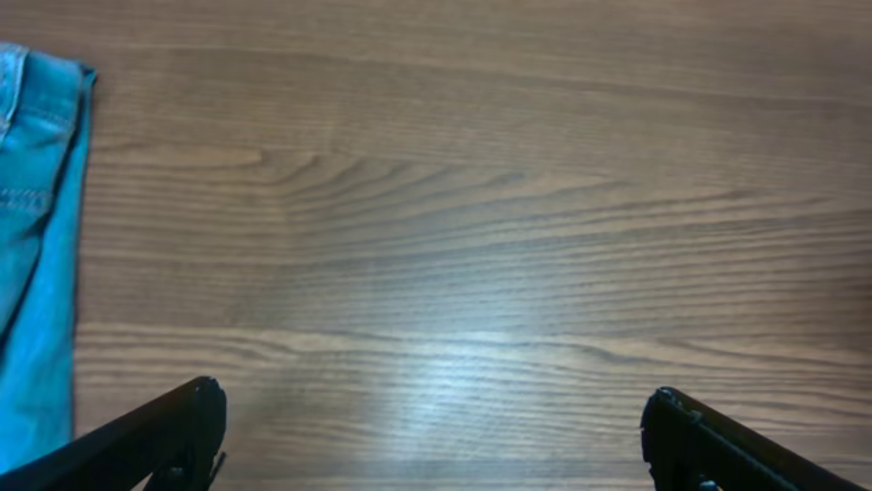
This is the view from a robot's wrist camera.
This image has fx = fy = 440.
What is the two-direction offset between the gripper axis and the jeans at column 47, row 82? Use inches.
9.0 inches to the left, then 1.8 inches up.
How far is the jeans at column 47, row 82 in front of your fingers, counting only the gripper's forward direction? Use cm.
20.3 centimetres.
